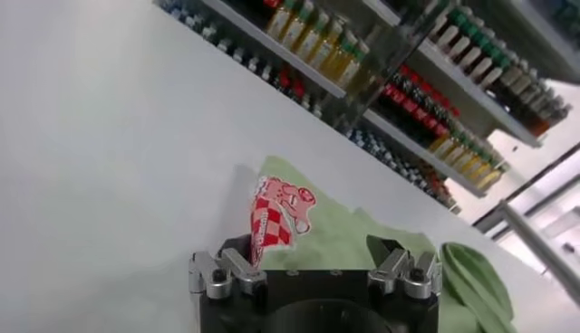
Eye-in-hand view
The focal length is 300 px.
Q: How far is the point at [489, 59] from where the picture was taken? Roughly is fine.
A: Looks like 1.31 metres.
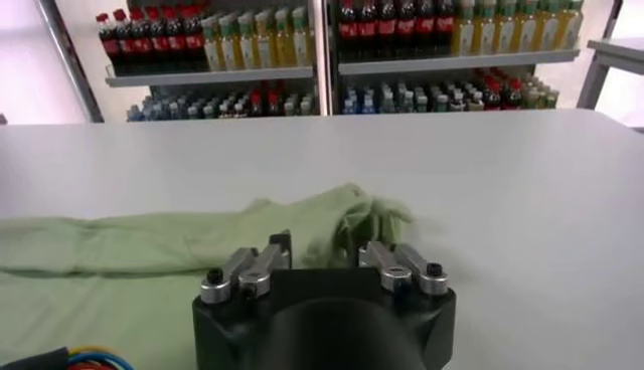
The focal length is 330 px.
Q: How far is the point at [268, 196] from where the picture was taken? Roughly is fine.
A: Looks like 0.39 metres.
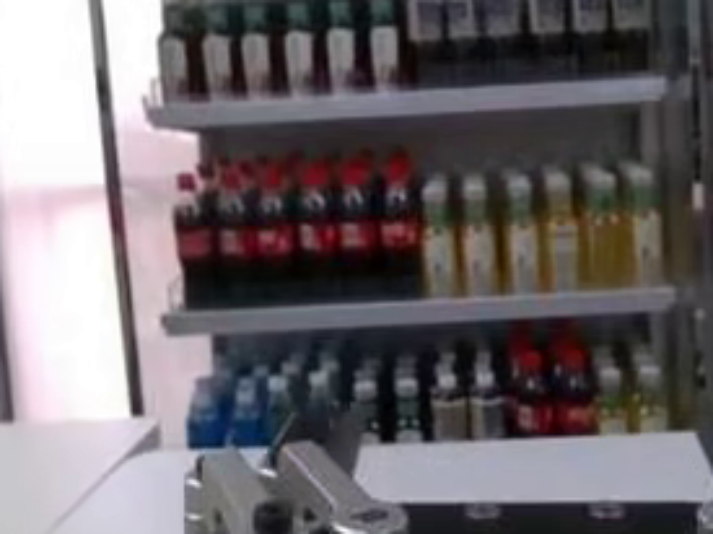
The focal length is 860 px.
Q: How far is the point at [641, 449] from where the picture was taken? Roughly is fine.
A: Looks like 0.65 metres.
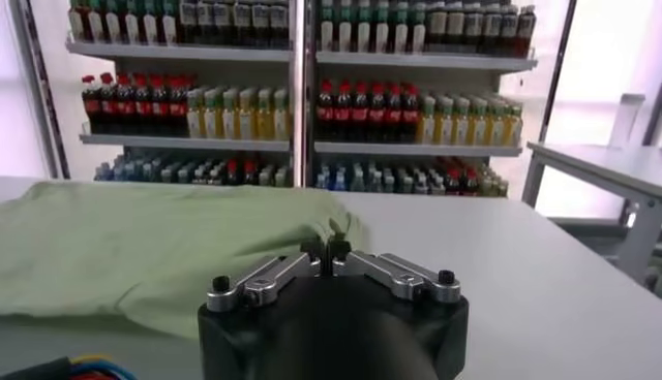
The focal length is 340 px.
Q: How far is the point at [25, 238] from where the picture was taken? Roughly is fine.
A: Looks like 0.45 metres.
